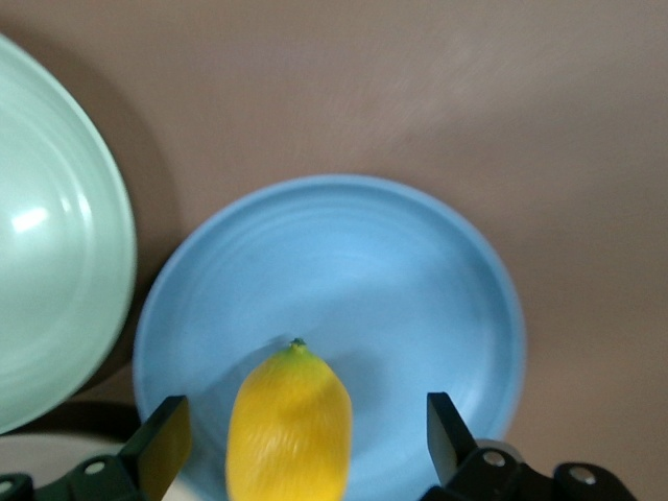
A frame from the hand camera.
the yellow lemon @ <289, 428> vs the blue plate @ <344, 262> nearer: The yellow lemon.
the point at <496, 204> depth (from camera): 8.8 inches.
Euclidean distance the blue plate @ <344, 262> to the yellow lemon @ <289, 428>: 3.3 inches.
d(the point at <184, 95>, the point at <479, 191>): 6.4 inches.
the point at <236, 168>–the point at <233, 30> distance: 2.6 inches.
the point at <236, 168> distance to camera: 8.2 inches.
